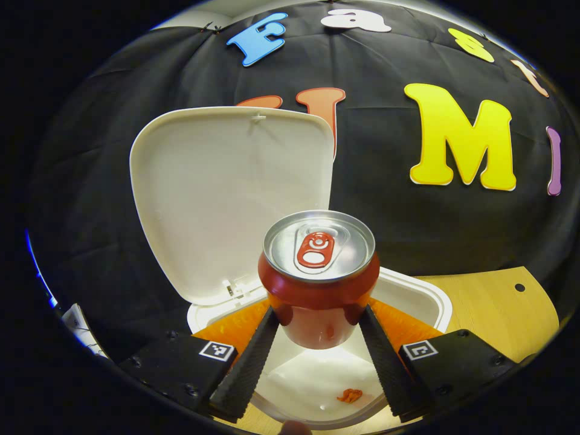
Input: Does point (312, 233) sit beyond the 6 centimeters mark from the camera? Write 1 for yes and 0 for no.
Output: 1
